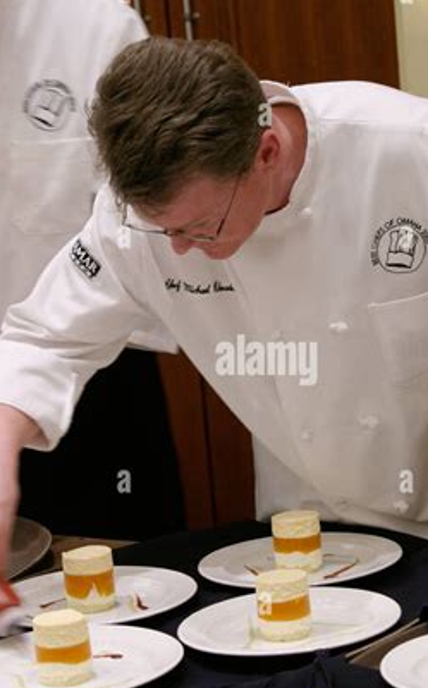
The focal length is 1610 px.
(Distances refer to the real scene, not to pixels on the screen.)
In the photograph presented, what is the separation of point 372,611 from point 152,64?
2.34 feet

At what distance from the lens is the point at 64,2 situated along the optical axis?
2.96 metres

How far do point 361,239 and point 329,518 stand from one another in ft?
1.41

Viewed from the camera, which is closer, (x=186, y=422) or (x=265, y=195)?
(x=265, y=195)

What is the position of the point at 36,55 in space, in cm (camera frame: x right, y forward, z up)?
(-32, 294, 52)

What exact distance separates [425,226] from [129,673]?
2.64 ft

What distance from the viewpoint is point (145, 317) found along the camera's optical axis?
2535mm

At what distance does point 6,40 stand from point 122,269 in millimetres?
698

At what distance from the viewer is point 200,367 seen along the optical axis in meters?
2.49

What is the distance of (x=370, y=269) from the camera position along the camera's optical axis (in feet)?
7.59

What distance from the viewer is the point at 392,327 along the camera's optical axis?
2298 millimetres

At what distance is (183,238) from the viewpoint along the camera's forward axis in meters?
2.11

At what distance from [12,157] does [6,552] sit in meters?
1.11

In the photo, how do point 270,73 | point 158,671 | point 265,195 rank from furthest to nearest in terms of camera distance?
point 270,73 → point 265,195 → point 158,671

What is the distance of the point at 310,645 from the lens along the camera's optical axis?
1.86 metres

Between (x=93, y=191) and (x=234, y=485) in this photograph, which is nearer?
(x=93, y=191)

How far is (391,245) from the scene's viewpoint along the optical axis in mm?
2305

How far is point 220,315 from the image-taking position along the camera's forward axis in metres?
2.40

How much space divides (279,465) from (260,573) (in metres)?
0.52

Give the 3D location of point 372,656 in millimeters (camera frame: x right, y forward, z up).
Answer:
(178, 1802, -351)

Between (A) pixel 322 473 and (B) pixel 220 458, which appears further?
(B) pixel 220 458

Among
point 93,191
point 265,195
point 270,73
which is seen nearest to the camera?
point 265,195

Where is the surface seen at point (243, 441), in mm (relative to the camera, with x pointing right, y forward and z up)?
(81, 4462, -269)
